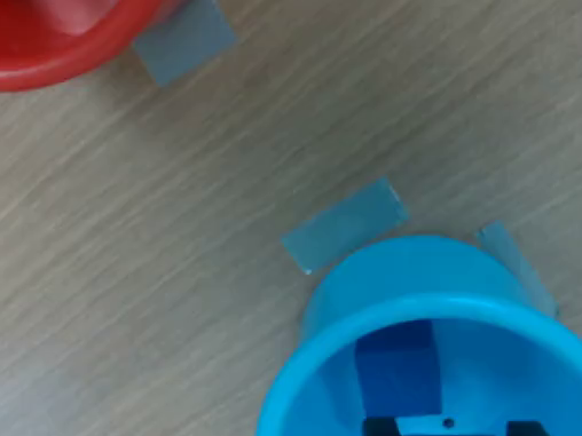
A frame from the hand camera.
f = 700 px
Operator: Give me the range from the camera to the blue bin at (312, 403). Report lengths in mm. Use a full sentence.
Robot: In this image, the depth of the blue bin at (312, 403) is roughly 238 mm.
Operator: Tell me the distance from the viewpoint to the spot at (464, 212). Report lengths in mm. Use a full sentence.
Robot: From the lens, the spot at (464, 212) is about 241 mm away.
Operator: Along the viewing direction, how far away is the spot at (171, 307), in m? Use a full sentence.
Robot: Measured from the camera, the spot at (171, 307) is 0.261 m away.
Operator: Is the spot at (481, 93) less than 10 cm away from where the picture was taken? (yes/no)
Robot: No.
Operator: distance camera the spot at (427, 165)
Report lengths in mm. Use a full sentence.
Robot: From the viewpoint of this photo, the spot at (427, 165) is 237 mm away.
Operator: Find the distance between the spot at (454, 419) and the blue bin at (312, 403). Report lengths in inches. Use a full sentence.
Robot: The 3D distance between the spot at (454, 419) and the blue bin at (312, 403) comes to 2.3 in.
